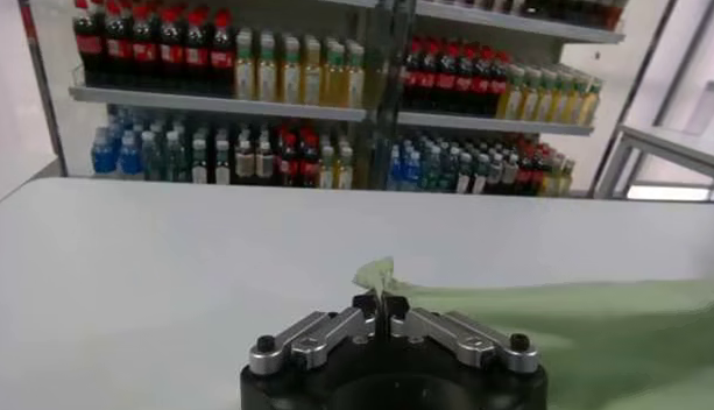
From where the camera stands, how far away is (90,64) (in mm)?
1077

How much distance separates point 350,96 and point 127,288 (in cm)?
107.3

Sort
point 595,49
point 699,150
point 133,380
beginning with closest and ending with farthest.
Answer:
point 133,380 → point 699,150 → point 595,49

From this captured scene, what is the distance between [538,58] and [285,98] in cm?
120.1

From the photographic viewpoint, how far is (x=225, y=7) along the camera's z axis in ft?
4.31

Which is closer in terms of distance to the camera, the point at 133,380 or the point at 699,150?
the point at 133,380

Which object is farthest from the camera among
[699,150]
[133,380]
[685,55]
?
[685,55]

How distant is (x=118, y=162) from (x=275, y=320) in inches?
44.31

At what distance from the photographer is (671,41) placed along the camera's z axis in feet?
6.96

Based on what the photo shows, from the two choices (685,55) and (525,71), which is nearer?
(525,71)

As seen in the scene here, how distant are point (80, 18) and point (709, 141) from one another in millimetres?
2025

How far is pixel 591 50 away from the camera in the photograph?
5.319 feet

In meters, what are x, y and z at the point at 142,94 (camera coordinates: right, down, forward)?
(-0.633, -0.325, 1.128)

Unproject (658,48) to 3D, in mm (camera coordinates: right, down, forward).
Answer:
(1707, -885, 2132)

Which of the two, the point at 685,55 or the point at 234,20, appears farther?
the point at 685,55

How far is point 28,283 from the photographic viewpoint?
325mm

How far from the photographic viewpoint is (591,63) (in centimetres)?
162.2

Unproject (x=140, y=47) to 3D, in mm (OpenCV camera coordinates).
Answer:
(-612, -445, 1078)

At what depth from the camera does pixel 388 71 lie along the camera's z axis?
3.895 feet

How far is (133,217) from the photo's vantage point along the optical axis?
0.43 m

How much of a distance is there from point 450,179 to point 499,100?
352 mm

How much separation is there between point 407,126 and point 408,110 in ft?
0.84

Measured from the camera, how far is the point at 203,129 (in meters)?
1.33
